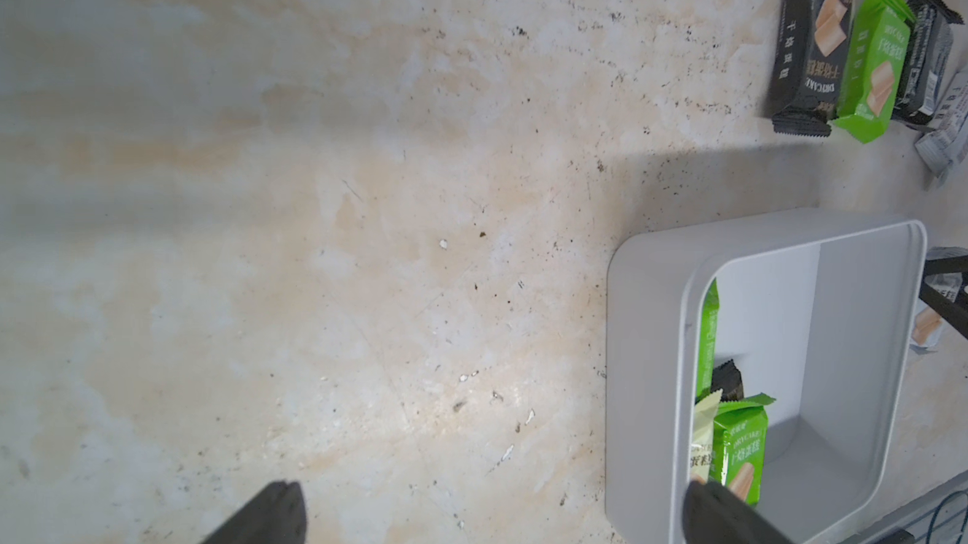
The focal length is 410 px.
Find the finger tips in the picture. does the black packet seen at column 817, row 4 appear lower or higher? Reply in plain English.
The black packet seen at column 817, row 4 is higher in the picture.
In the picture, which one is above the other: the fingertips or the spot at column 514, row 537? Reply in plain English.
In the picture, the fingertips are above the spot at column 514, row 537.
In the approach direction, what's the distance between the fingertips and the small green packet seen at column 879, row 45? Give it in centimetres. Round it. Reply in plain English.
Ignoring sideways offset, the small green packet seen at column 879, row 45 is ahead of the fingertips along the gripper's axis by 23 cm.
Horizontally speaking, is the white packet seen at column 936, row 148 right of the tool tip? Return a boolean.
true
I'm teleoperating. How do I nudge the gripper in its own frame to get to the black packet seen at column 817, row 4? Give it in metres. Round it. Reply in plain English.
The fingertips will meet the black packet seen at column 817, row 4 after a gripper-frame move of 0.19 m to the right, 0.10 m up and 0.20 m forward.
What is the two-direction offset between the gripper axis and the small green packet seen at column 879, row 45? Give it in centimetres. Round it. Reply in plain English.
In the gripper's own frame, pointing the fingers straight at the small green packet seen at column 879, row 45 calls for a shift of 26 cm to the right and 8 cm up.
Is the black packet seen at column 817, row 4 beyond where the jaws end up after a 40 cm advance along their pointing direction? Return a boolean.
false
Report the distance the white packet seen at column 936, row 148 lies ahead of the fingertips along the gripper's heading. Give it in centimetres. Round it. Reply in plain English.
Depth-wise, along the approach, the white packet seen at column 936, row 148 lies in front of the fingers by 25 cm.
